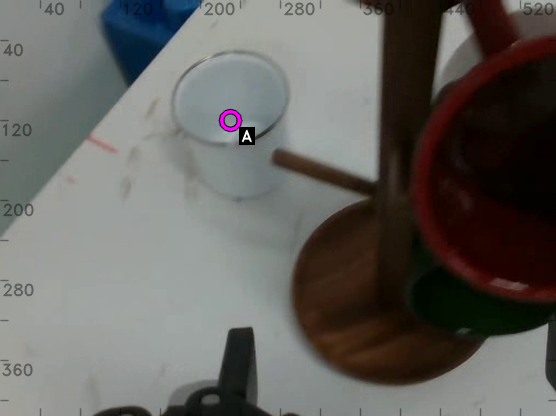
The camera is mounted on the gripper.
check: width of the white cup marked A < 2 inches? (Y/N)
N.

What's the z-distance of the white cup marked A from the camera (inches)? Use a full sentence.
The camera's distance to the white cup marked A comes out to 20.6 inches.

